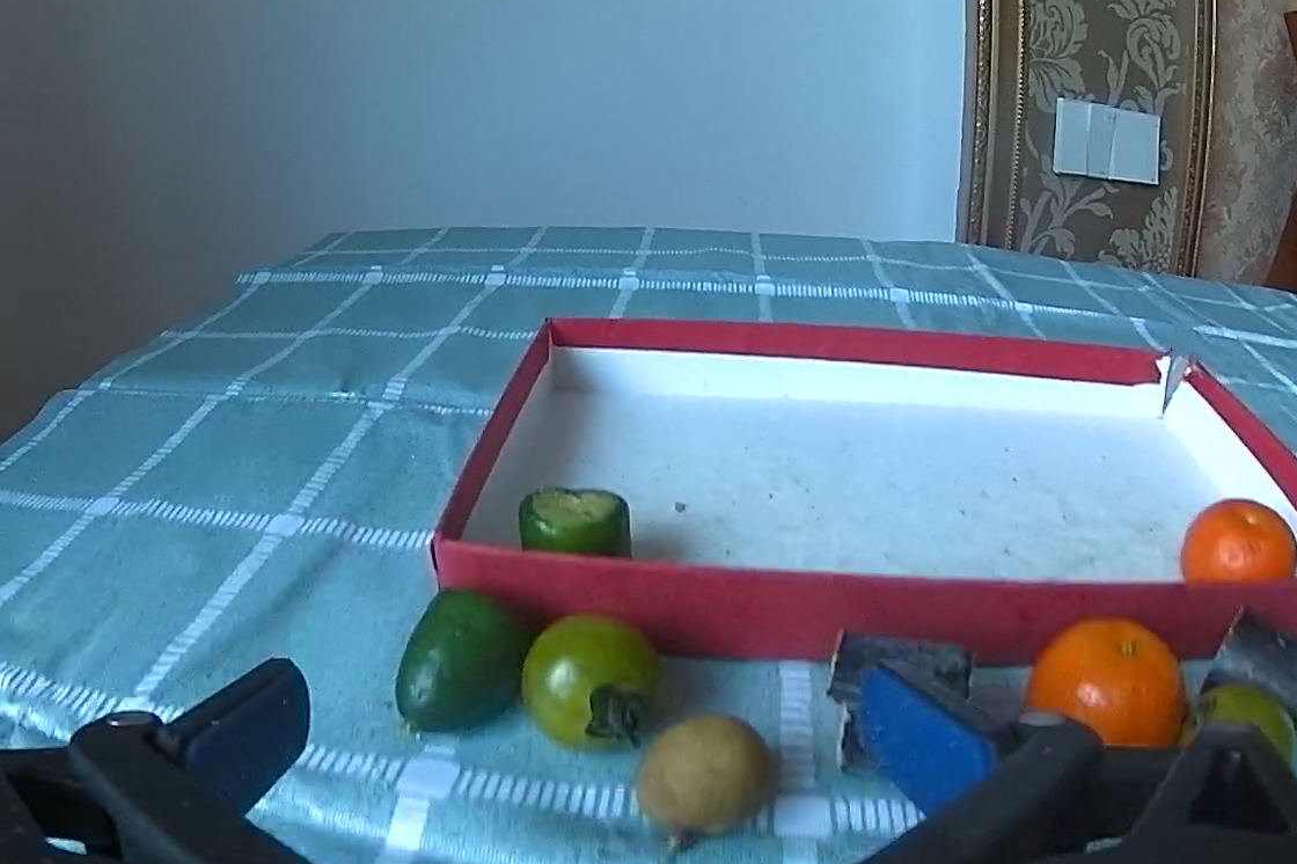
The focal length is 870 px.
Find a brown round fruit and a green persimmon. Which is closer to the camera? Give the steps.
Brown round fruit: at (704, 778), depth ≈ 16.9 cm
Green persimmon: at (592, 681), depth ≈ 19.3 cm
Depths: 16.9 < 19.3
Answer: brown round fruit
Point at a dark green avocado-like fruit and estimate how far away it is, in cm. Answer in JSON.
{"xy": [455, 659], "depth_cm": 20.5}
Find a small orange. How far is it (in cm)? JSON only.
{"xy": [1238, 544], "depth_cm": 22.0}
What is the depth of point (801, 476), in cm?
32.0
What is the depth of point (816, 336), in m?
0.378
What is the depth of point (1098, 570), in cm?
26.3
